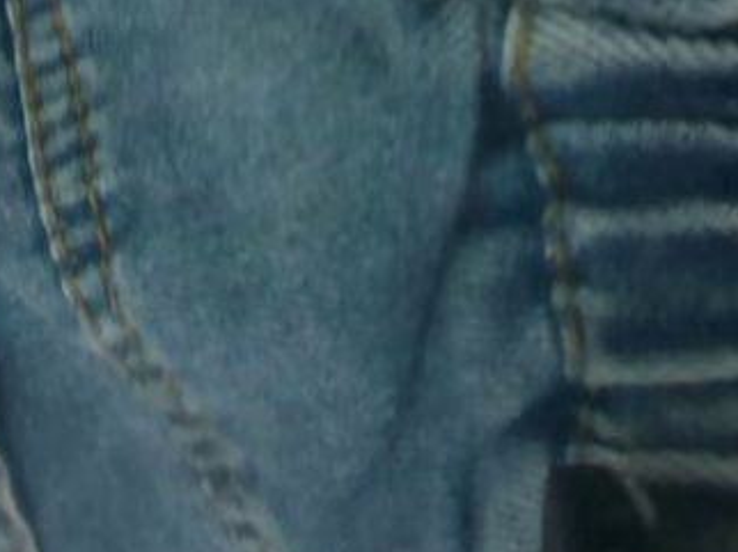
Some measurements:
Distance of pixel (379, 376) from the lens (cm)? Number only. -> 14.4
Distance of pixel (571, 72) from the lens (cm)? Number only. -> 12.3
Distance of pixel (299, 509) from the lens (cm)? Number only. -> 15.7
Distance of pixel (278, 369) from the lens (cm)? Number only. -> 14.8
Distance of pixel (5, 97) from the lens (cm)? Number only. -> 16.4
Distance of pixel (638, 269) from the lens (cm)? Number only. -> 12.7
